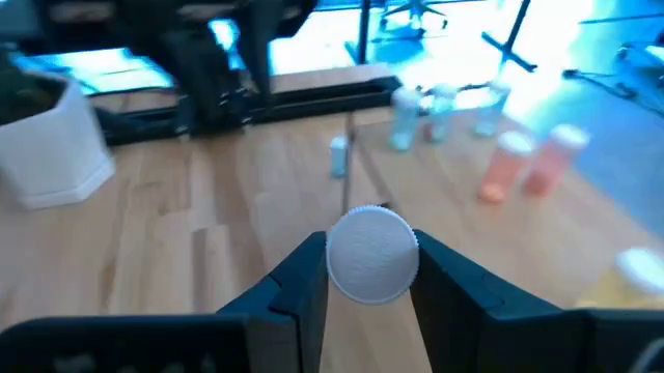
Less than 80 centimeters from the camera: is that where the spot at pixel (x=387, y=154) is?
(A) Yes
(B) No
A

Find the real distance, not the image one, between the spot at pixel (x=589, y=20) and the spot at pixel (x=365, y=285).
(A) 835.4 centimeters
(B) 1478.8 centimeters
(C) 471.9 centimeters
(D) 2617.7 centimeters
C

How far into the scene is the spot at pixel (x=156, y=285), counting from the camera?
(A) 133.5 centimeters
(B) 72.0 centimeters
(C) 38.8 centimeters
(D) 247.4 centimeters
C

